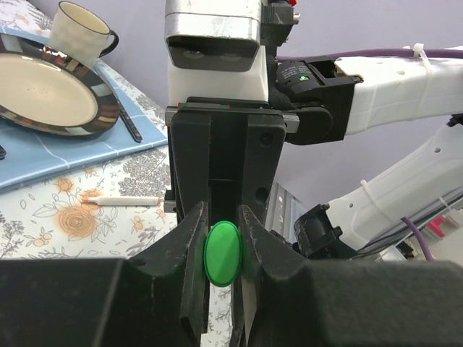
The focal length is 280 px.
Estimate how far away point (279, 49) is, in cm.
58.1
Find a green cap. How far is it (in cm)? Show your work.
Position in the image: (222, 253)
Opposite edges: (223, 220), (223, 287)
Size in pixels = 287 - 220 = 67 px
True size ≈ 2.6 cm
Depth = focal length · true size / size in pixels = 280 · 2.6 / 67 = 10.9 cm
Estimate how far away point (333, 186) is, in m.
0.703
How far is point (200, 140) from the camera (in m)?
0.152
